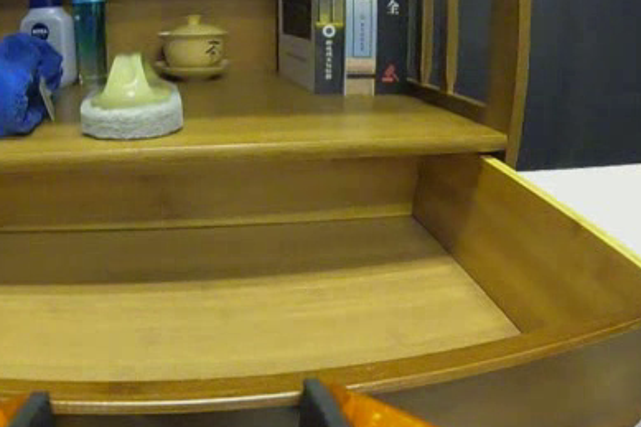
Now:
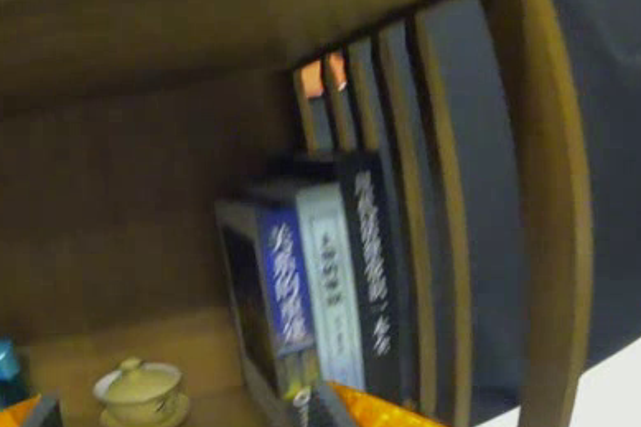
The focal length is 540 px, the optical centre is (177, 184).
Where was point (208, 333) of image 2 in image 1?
[254, 16]
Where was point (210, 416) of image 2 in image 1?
[243, 79]
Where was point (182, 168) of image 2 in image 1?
out of view
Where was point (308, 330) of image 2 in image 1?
out of view
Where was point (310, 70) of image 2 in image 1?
out of view
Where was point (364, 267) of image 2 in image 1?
out of view
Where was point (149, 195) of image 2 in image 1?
out of view
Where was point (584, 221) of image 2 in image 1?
out of view
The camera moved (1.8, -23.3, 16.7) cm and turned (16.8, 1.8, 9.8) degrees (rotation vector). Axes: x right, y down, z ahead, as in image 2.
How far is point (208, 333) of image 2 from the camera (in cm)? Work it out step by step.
Match in image 1: (254, 16)
Lens distortion: too large to triangulate
Depth by eye ≈ 55.2 cm
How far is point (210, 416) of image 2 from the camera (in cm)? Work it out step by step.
Match in image 1: (243, 79)
Lens distortion: too large to triangulate
Depth by eye ≈ 50.0 cm
